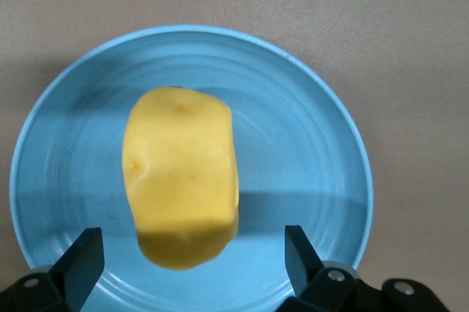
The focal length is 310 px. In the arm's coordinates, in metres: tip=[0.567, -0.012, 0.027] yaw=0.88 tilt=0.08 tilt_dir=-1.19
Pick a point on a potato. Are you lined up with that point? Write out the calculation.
Potato: at (181, 176)
Where the gripper would land: (194, 233)
Error right in the picture: about -0.003 m
Error up in the picture: about 0.039 m
Picture right, in the arm's axes = (cos(yaw), sin(yaw)) = (cos(0.88), sin(0.88)) = (0.637, 0.771)
Picture up, in the arm's axes = (-sin(yaw), cos(yaw)) = (-0.771, 0.637)
Move = error right * picture right + error up * picture up = -0.003 * (0.637, 0.771) + 0.039 * (-0.771, 0.637) = (-0.032, 0.023) m
New position = tip + move = (0.567, -0.012) + (-0.032, 0.023) = (0.535, 0.011) m
Distance to move = sqrt((-0.032)^2 + 0.023^2) = 0.039 m
Lined up (within 0.02 m)? 0.039 >= 0.02, so no
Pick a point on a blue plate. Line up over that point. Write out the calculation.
Blue plate: at (309, 128)
Where the gripper would land: (194, 233)
Error right in the picture: about 0.063 m
Error up in the picture: about 0.053 m
Picture right, in the arm's axes = (cos(yaw), sin(yaw)) = (cos(0.88), sin(0.88)) = (0.637, 0.771)
Picture up, in the arm's axes = (-sin(yaw), cos(yaw)) = (-0.771, 0.637)
Move = error right * picture right + error up * picture up = 0.063 * (0.637, 0.771) + 0.053 * (-0.771, 0.637) = (-0.001, 0.082) m
New position = tip + move = (0.567, -0.012) + (-0.001, 0.082) = (0.566, 0.070) m
Distance to move = sqrt((-0.001)^2 + 0.082^2) = 0.082 m
Lined up before moving (within 0.02 m)? 0.082 >= 0.02, so no
